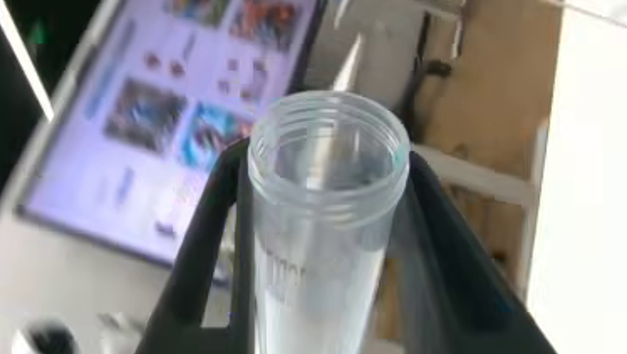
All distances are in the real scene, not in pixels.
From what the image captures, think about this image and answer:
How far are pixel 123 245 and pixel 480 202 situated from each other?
5.633 ft

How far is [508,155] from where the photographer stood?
2.085 m

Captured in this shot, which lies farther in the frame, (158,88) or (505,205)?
(158,88)

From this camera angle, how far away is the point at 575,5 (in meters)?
0.289

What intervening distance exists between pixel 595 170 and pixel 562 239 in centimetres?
4.4

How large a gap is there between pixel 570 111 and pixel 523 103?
6.063 ft

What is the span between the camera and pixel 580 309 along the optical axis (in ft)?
0.978

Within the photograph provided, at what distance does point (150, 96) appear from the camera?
2.914 meters

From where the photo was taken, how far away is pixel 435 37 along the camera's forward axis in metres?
3.722

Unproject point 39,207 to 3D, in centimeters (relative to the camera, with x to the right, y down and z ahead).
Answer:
(-139.0, 15.4, 263.7)

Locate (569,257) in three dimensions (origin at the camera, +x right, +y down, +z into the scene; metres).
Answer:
(0.146, 0.046, 0.322)

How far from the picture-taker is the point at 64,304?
2846 mm

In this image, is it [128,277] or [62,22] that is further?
[62,22]

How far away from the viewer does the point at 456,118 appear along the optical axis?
9.121 ft

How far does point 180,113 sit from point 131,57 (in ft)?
1.379

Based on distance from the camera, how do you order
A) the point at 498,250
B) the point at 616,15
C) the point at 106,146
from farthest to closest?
the point at 106,146
the point at 498,250
the point at 616,15

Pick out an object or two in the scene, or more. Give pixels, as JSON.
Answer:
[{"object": "test tube", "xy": [314, 260]}]

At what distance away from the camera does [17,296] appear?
2.802 m
